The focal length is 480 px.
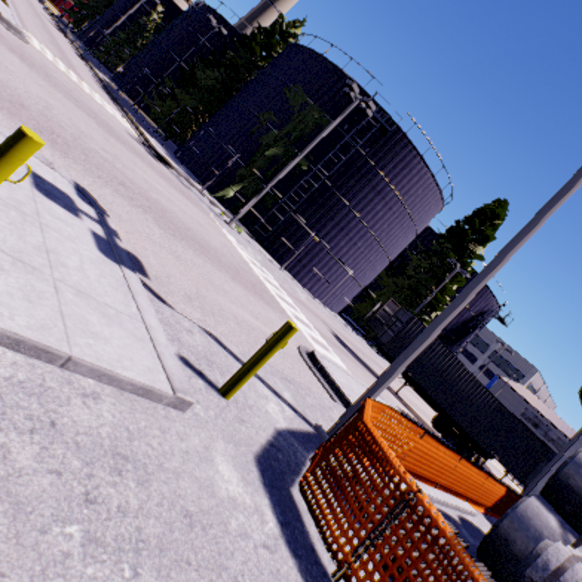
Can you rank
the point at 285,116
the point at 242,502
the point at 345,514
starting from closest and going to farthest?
the point at 242,502 < the point at 345,514 < the point at 285,116

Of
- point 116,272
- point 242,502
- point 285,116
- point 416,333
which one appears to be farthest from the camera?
point 285,116

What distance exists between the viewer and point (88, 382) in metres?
4.68

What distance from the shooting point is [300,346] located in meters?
14.7

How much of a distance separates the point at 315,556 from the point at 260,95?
3197 centimetres

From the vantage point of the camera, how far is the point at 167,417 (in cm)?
526

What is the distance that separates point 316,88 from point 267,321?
22135 millimetres

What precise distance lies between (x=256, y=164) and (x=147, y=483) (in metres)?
28.5

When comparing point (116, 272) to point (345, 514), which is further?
point (116, 272)

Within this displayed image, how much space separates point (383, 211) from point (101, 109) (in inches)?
722

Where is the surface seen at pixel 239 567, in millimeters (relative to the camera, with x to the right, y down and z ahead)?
(-374, 2231, 4298)

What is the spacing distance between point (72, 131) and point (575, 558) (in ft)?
47.2

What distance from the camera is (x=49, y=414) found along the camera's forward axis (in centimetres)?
397

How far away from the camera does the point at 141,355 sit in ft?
18.2

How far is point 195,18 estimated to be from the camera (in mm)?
46710

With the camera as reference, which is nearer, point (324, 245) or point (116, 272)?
point (116, 272)

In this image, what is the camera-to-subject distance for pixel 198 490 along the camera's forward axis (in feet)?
15.4

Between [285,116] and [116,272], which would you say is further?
[285,116]

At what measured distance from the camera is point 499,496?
54.2ft

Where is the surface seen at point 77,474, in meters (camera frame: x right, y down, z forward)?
(-1.44, 1.24, 3.73)

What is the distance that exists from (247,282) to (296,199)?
1505cm

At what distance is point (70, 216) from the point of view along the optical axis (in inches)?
284

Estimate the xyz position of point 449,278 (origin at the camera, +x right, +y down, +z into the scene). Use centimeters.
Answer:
(1355, -119, 3905)
